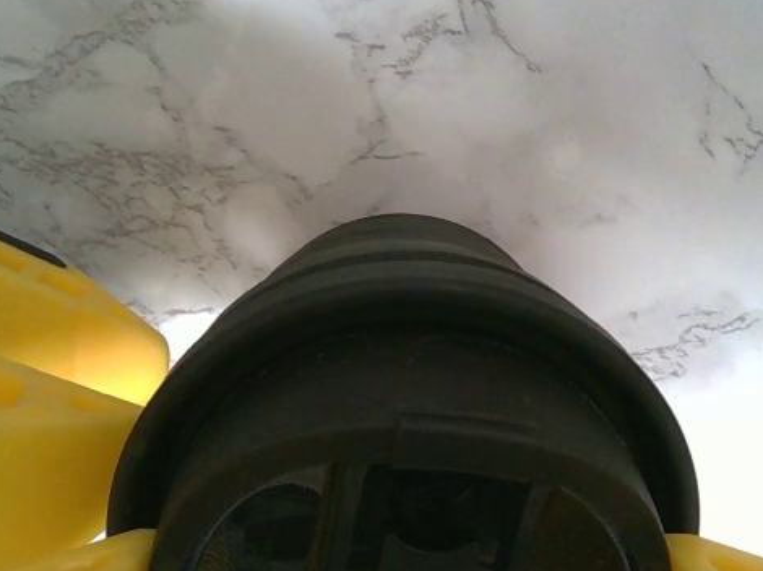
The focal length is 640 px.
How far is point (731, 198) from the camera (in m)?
0.17
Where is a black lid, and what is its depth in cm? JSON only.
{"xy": [411, 477], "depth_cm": 7.5}
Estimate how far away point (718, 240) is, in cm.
17.5
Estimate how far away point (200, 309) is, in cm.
18.6
